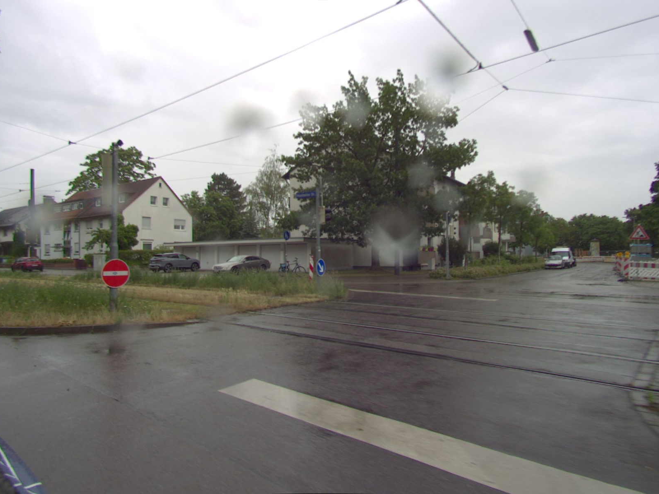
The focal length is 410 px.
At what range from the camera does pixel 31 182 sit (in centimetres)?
4792

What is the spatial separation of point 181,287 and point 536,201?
120ft

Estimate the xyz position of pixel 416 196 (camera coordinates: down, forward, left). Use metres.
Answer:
(-3.84, 32.58, -6.88)

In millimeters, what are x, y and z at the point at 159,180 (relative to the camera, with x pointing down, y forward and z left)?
(-7969, 50469, 20998)

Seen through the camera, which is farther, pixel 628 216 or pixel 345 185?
pixel 628 216

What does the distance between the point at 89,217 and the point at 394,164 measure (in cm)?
4084

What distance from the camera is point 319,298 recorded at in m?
13.2

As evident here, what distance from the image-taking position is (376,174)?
2388cm

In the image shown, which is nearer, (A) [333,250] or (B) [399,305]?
(B) [399,305]

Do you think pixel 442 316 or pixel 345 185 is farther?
pixel 345 185

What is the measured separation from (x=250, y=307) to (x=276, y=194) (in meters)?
42.9

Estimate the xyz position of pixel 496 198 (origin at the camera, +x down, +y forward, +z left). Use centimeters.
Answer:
(-401, 3479, -1410)

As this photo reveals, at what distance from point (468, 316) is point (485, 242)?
1932 inches

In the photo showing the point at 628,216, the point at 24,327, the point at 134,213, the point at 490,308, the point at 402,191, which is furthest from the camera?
the point at 628,216

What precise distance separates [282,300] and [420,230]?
19420 millimetres

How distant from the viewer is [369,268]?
34.7 metres

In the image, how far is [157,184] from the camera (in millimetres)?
50321

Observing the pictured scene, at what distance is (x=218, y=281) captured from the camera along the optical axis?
1760 centimetres

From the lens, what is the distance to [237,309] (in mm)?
10898

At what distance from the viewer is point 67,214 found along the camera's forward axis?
5575 centimetres

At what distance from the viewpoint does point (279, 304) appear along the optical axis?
11806 mm

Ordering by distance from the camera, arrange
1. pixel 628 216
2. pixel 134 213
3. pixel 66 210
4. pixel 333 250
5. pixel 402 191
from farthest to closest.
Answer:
pixel 628 216 → pixel 66 210 → pixel 134 213 → pixel 333 250 → pixel 402 191

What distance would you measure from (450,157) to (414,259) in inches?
449
